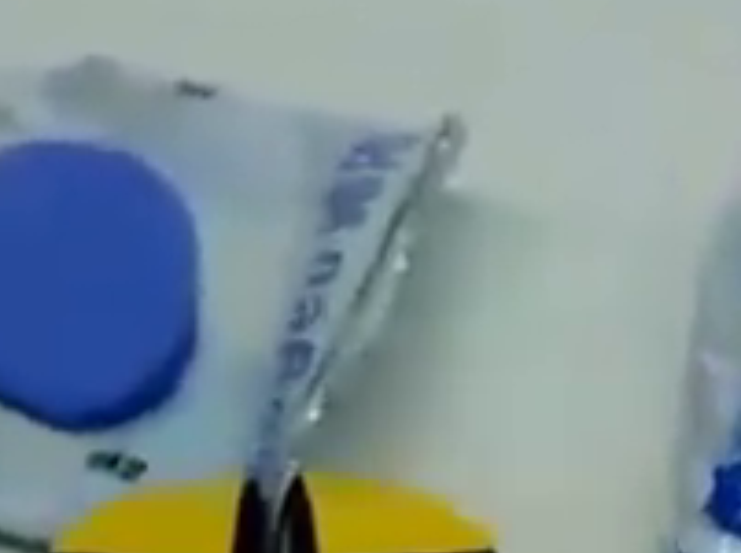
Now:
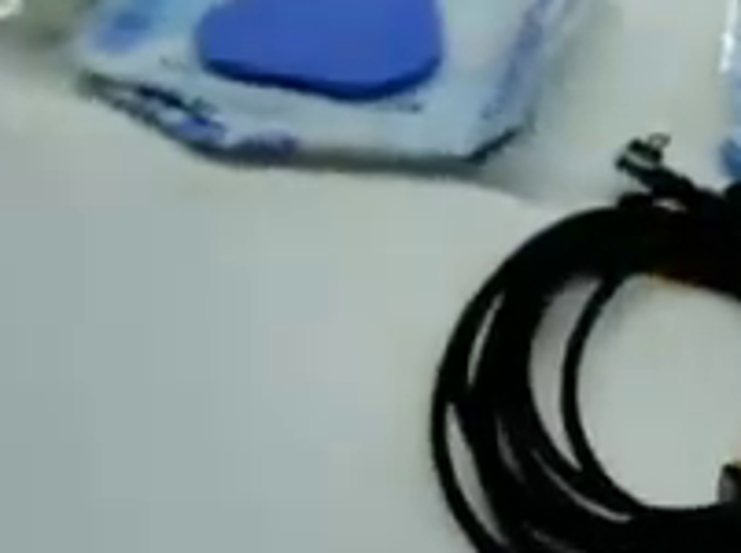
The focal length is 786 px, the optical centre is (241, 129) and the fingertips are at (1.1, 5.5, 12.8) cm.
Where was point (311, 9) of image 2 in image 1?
[20, 240]
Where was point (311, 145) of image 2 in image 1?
out of view
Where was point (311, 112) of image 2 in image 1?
[12, 445]
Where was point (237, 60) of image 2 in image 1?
out of view
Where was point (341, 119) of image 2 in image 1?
[36, 476]
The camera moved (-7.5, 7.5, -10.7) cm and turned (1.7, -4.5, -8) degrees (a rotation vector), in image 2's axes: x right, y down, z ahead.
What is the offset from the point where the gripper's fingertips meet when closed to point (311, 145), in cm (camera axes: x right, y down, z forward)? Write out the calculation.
Match in image 1: out of view, so can't triangulate
Estimated depth: about 25.9 cm
Right of the camera = (x - centre x) * depth / focal length = (311 - 241) * 25.9 / 786 = 2.3 cm
Down from the camera = (y - centre y) * depth / focal length = (145 - 129) * 25.9 / 786 = 0.5 cm
Offset = (right, down, depth) - fingertips = (2.3, 0.5, 25.9) - (1.1, 5.5, 12.8) = (1.2, -5.0, 13.1) cm
If I closed now, would that point be between the fingertips? no
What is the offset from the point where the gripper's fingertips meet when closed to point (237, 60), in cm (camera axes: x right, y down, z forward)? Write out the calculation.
Match in image 1: out of view, so can't triangulate
Estimated depth: about 30.2 cm
Right of the camera = (x - centre x) * depth / focal length = (237 - 241) * 30.2 / 786 = -0.2 cm
Down from the camera = (y - centre y) * depth / focal length = (60 - 129) * 30.2 / 786 = -2.7 cm
Offset = (right, down, depth) - fingertips = (-0.2, -2.7, 30.2) - (1.1, 5.5, 12.8) = (-1.3, -8.2, 17.4) cm
If I closed now, would that point be between the fingertips? no
